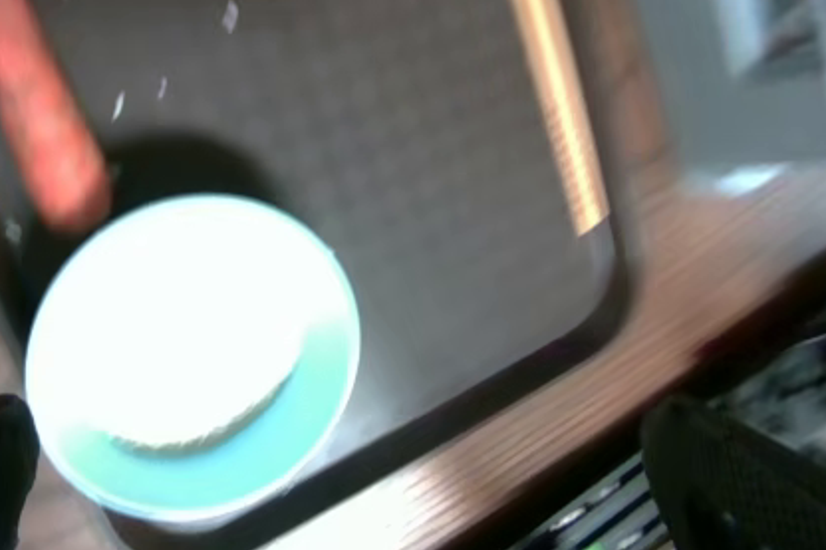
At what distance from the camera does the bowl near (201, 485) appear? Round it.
The depth is 0.26 meters.
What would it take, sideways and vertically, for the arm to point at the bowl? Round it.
Adjust 0.06 meters left and 0.14 meters down.
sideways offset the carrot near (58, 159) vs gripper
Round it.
0.10 meters left.
